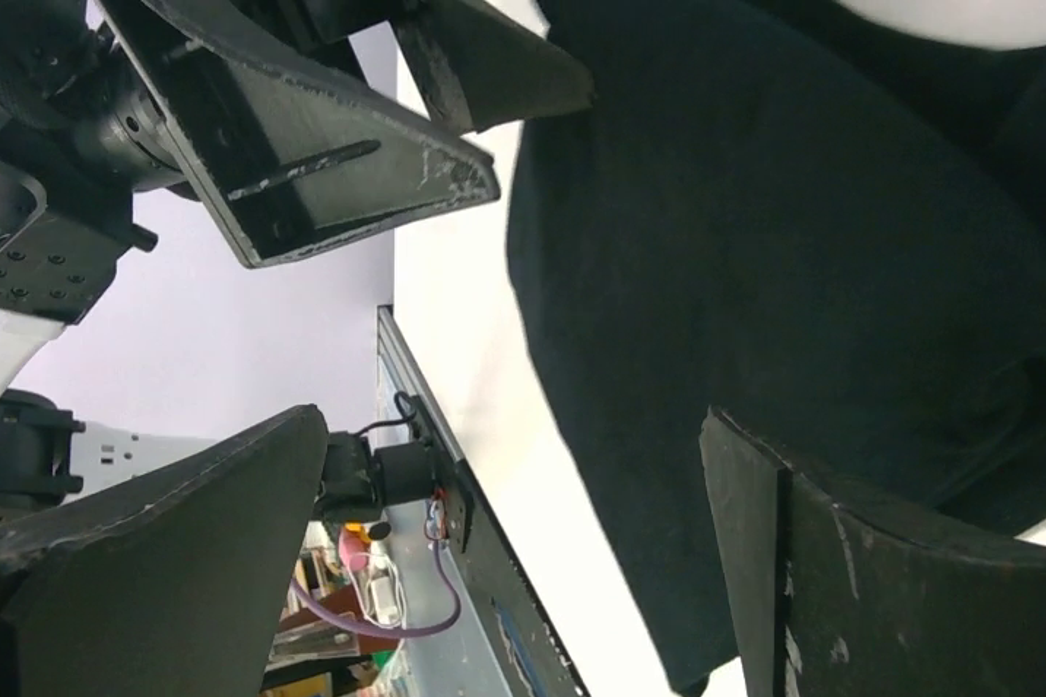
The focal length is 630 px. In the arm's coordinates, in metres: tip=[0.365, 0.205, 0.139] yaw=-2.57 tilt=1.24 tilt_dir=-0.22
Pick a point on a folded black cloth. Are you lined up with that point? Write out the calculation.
Folded black cloth: pixel (793, 249)
Spot straight below the gripper: (845, 377)
Offset right in the image ≈ -0.021 m
Offset up in the image ≈ 0.042 m
Image right, in the arm's axes = (cos(yaw), sin(yaw)) = (cos(-2.57), sin(-2.57)) = (-0.841, -0.541)
Image up, in the arm's axes = (-sin(yaw), cos(yaw)) = (0.541, -0.841)
Move = offset right × image right + offset up × image up = -0.021 × (-0.841, -0.541) + 0.042 × (0.541, -0.841) = (0.040, -0.024) m
Goal = tip + move = (0.365, 0.205) + (0.040, -0.024) = (0.405, 0.181) m
Length of the move = √(0.040² + (-0.024)²) = 0.047 m
Lined up (within 0.02 m)? 0.047 ≥ 0.02, so no
